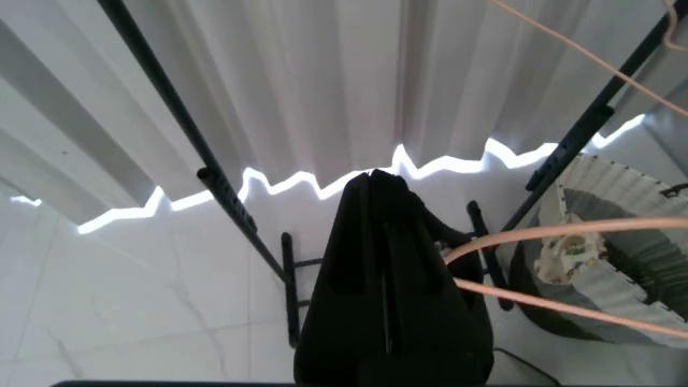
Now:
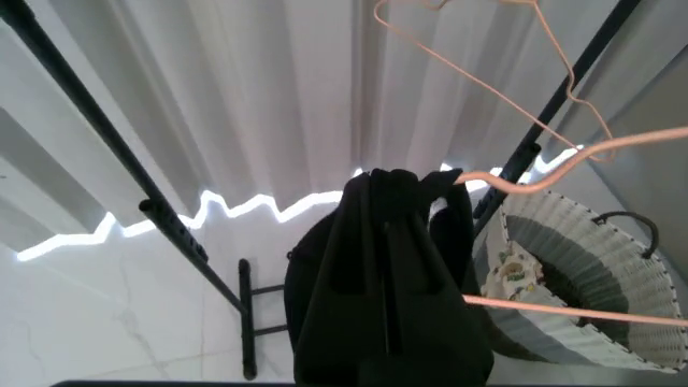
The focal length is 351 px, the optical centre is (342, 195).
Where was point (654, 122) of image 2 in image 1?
out of view
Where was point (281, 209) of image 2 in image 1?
[321, 186]
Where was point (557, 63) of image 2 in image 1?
[624, 22]
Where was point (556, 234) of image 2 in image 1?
[616, 209]
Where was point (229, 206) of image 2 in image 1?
[270, 183]
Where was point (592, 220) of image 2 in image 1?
[661, 193]
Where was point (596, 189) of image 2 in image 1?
[658, 163]
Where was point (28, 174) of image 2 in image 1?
[86, 150]
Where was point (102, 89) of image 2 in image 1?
hidden
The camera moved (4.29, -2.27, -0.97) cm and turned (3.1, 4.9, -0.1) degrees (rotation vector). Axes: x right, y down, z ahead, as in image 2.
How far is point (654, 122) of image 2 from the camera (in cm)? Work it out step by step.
In image 1: out of view, so can't triangulate
Depth ≈ 131.9 cm
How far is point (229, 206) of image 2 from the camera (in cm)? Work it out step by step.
In image 1: (270, 183)
Lens distortion: small
Without the rotation = (270, 183) rotated by (-3.1, -4.9, 0.1) degrees = (238, 202)
Parallax in x = 238 - 229 = 9 px, too small to triangulate
Depth ≈ 134.7 cm
